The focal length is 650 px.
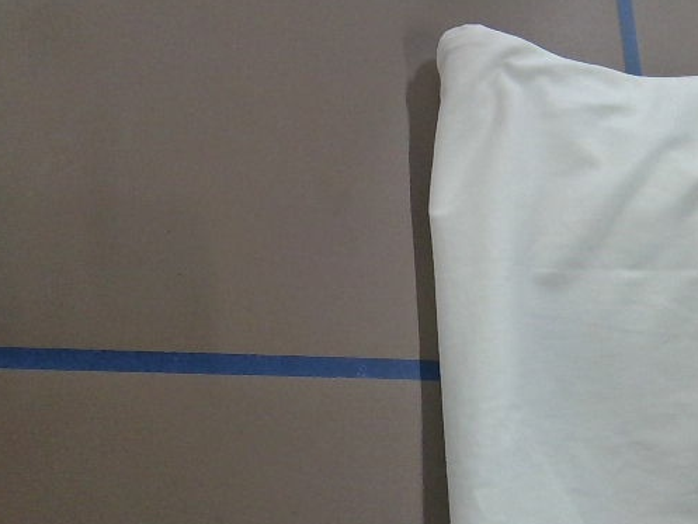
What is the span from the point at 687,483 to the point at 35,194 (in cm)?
35.1

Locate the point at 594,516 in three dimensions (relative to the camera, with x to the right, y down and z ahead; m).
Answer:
(0.117, 0.122, 0.316)

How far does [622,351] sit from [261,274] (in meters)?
0.19

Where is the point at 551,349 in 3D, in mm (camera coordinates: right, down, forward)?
(102, 44, 333)

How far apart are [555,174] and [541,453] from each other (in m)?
0.15

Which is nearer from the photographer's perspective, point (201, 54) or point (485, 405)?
point (485, 405)

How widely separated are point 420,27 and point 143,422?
10.34 inches

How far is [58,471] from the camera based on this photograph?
0.29m

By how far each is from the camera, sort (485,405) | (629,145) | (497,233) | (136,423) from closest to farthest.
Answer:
(136,423)
(485,405)
(497,233)
(629,145)

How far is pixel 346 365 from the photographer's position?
0.32 m

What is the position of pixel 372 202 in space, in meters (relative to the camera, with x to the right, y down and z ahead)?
(0.012, -0.031, 0.345)

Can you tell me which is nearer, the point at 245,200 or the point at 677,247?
the point at 245,200

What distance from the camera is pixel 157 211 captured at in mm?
325

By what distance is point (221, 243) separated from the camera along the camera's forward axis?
0.33 meters

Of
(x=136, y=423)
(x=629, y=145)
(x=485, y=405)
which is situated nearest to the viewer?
(x=136, y=423)

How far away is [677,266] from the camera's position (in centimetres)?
35.9

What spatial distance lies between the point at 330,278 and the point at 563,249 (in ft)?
0.41

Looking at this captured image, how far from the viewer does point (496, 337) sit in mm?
329

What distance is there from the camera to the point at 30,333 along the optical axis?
0.30 m

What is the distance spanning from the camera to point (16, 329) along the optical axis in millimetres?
299

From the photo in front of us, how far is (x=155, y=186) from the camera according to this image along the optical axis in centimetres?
32.8

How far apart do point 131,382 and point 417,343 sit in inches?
5.50

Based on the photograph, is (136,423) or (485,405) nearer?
(136,423)
